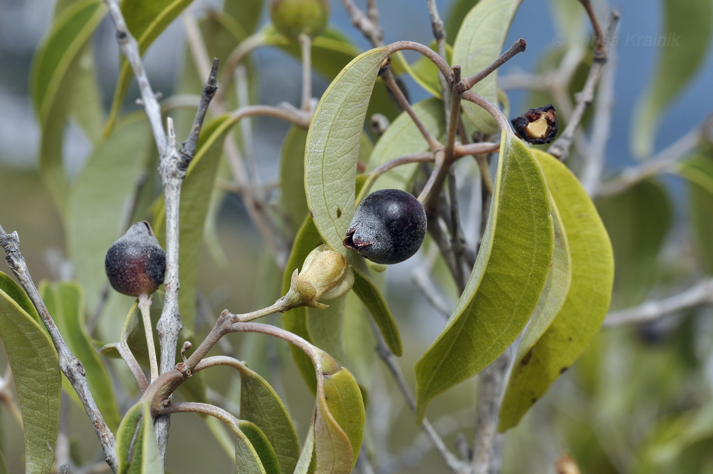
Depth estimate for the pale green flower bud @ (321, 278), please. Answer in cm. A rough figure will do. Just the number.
9
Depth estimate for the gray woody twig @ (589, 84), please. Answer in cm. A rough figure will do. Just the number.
13
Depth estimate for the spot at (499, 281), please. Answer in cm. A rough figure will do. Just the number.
9
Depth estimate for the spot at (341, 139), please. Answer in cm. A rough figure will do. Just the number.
9
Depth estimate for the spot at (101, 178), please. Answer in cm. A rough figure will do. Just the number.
18
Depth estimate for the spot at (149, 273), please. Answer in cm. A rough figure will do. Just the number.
10
